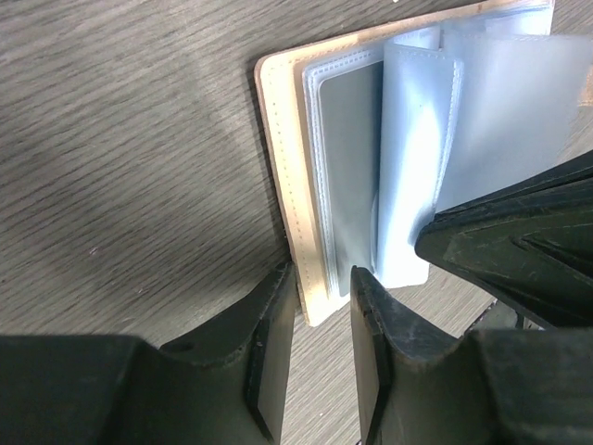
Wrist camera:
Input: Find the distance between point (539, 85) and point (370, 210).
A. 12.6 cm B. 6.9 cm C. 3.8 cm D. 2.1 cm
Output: A
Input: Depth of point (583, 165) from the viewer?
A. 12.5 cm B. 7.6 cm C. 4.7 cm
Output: A
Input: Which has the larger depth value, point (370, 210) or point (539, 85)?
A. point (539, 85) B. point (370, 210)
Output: A
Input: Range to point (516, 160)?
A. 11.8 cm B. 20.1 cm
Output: B
